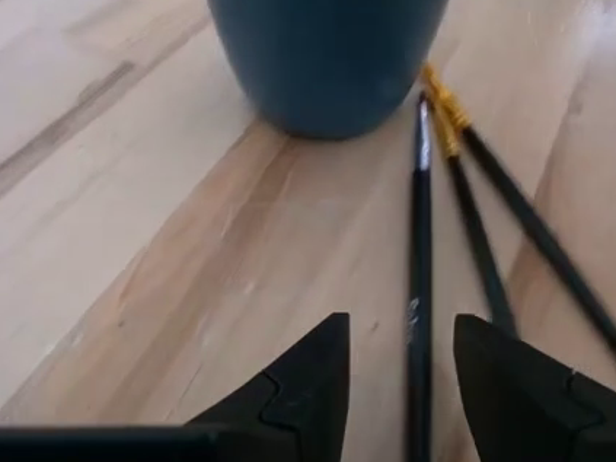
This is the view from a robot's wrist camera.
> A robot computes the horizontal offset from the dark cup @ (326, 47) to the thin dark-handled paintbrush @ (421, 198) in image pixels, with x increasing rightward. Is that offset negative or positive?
positive
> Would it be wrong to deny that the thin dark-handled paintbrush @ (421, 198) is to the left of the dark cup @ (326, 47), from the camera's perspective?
no
